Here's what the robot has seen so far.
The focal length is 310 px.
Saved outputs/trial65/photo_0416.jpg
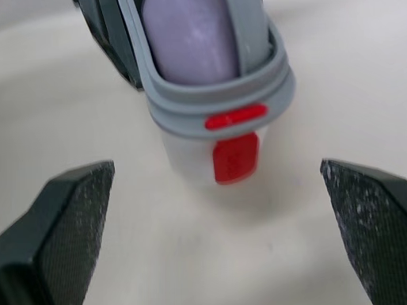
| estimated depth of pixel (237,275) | 0.137 m |
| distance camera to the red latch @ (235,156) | 0.119 m |
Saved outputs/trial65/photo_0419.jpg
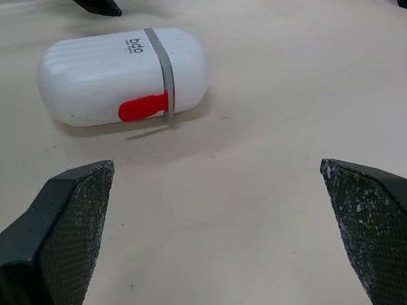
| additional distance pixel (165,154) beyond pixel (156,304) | 0.069 m |
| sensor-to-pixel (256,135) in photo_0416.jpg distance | 0.116 m |
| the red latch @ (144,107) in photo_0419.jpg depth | 0.195 m |
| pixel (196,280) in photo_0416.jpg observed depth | 0.135 m |
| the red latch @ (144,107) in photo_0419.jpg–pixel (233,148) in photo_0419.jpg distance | 0.062 m |
